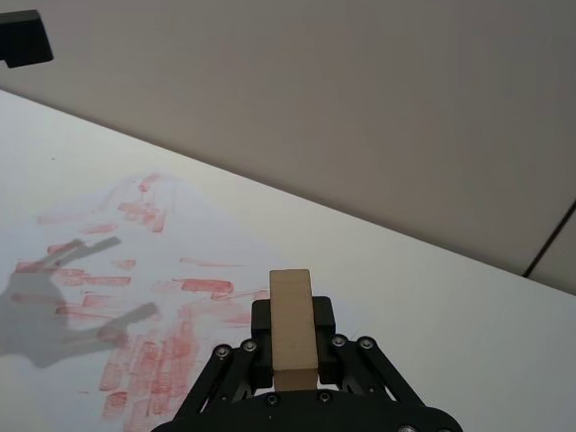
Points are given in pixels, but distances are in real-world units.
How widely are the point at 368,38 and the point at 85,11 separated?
0.34 m

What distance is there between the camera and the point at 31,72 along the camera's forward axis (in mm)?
553

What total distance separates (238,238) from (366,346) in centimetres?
25.2

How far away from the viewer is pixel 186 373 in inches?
10.70

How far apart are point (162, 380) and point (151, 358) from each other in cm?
2.0

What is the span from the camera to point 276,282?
0.16m

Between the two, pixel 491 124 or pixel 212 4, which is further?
pixel 212 4

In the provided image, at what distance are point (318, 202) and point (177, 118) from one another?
0.20 meters

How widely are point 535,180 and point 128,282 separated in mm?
352

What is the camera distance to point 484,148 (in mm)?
332

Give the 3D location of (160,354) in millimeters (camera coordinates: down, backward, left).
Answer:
(100, -281, 92)

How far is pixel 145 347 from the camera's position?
28.4 centimetres

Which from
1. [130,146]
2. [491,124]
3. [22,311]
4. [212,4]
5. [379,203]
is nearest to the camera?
[22,311]

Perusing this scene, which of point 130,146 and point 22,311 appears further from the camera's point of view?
point 130,146

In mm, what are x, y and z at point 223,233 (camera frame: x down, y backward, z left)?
(18, -385, 63)

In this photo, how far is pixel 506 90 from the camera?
298mm

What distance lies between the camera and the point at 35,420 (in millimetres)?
239

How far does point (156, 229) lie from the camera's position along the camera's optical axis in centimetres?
37.7

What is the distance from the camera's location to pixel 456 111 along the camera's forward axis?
0.33 metres

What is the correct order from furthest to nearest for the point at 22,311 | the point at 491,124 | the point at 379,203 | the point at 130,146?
the point at 130,146
the point at 379,203
the point at 491,124
the point at 22,311

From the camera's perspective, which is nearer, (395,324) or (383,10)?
(383,10)

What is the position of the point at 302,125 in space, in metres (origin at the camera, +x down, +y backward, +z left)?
(-0.093, -0.402, -0.015)

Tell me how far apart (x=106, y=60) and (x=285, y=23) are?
0.26 m
